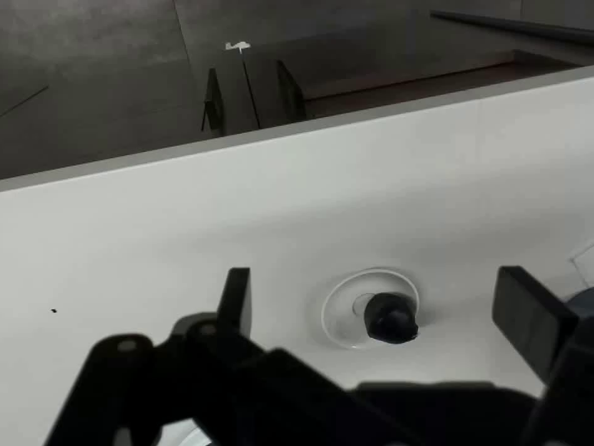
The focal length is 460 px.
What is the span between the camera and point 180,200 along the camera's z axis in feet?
1.541

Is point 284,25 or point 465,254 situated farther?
point 284,25

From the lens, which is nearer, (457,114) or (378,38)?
(457,114)

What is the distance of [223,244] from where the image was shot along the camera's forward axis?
0.501 m

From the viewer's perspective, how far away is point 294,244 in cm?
51.2

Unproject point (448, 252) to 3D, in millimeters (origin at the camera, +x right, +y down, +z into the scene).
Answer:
(179, 35, 543)

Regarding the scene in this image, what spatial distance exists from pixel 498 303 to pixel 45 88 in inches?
69.54

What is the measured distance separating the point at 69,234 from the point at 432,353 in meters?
0.473

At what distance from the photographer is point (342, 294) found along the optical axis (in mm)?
550

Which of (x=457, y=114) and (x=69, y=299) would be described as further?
(x=69, y=299)

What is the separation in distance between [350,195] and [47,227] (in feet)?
1.039

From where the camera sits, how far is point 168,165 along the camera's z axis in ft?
1.476

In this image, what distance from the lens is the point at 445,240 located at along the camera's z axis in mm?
534

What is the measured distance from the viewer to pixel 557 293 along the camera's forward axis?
23.30 inches

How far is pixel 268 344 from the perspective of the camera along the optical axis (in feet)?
1.886

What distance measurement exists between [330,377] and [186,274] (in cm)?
24.8

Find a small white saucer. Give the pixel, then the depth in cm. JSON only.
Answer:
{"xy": [338, 310], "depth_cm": 56.0}

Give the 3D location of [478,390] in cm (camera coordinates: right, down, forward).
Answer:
(3.8, 3.5, 9.6)
